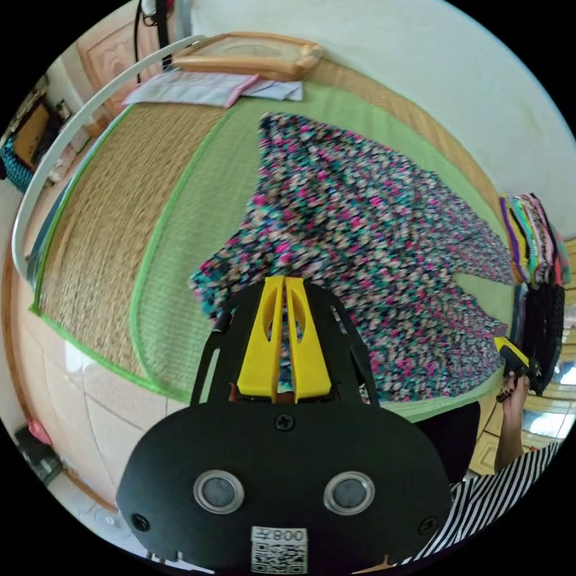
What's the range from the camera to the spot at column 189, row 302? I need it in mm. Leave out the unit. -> 221
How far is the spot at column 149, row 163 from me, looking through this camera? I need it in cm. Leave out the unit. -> 22
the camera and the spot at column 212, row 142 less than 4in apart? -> No
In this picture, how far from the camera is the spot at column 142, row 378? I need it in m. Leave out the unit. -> 0.20
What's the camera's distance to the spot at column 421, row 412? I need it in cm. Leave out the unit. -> 27
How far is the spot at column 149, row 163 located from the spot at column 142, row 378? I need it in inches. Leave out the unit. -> 14
